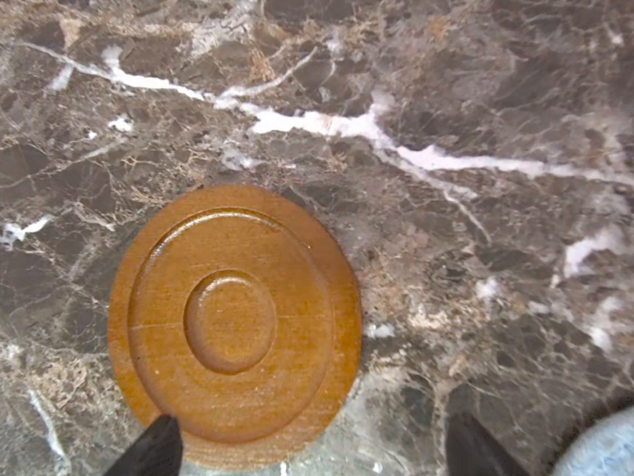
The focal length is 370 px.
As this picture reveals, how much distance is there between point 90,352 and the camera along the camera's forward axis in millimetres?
174

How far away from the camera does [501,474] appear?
7.2 cm

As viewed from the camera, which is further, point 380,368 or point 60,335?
point 60,335

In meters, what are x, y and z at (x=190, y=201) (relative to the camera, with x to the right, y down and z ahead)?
(-0.055, -0.015, 0.158)

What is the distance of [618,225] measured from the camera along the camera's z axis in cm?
14.4

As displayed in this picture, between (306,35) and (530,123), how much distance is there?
0.101 metres

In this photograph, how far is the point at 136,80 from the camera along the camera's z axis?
17.5 cm

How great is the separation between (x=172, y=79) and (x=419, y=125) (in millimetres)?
117

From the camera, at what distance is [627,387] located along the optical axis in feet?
0.467

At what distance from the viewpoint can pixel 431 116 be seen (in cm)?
15.5

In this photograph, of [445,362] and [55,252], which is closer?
[445,362]

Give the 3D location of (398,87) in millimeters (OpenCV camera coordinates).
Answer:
(35, -61, 157)

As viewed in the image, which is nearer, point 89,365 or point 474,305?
point 474,305

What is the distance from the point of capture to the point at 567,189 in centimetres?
14.7

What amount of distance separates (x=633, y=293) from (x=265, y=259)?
142 millimetres

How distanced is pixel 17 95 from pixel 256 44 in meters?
0.128

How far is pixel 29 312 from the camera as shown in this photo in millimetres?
179

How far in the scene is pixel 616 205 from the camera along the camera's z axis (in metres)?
0.144

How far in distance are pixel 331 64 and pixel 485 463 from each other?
14.6 cm

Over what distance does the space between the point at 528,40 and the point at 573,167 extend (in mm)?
52

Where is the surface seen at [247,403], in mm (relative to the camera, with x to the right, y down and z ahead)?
(-29, 63, 154)
